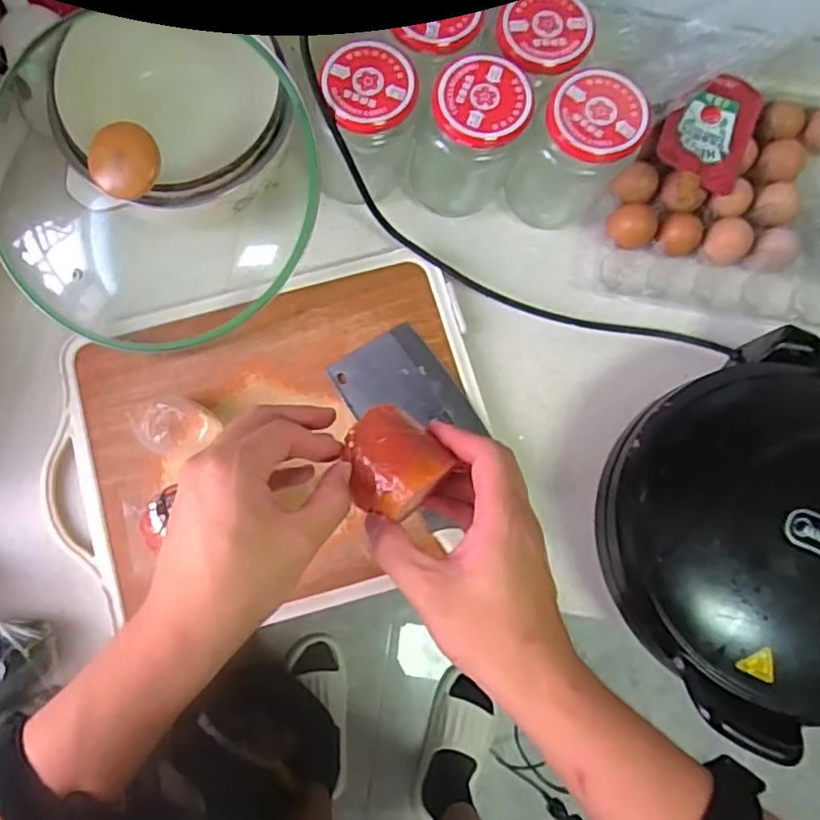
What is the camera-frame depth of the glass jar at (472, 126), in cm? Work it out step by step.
Edge pixels: (498, 56), (445, 216)
Physical size across the line of sight ≈ 15.5 cm
Size in the image = √((498 − 445)² + (216 − 56)²) = 169 px
Focal length ≈ 640 px
Depth = focal length × physical size ÷ size in the image = 640 × 15.5 ÷ 169 = 58.7 cm
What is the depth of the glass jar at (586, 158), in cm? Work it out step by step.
Edge pixels: (617, 72), (537, 228)
Physical size across the line of sight ≈ 16.4 cm
Size in the image = √((617 − 537)² + (228 − 72)²) = 175 px
Depth = focal length × physical size ÷ size in the image = 640 × 16.4 ÷ 175 = 60.0 cm
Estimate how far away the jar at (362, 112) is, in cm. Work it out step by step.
Edge pixels: (367, 40), (375, 199)
Physical size across the line of sight ≈ 14.9 cm
Size in the image = √((375 − 367)² + (199 − 40)²) = 159 px
Depth = focal length × physical size ÷ size in the image = 640 × 14.9 ÷ 159 = 60.0 cm
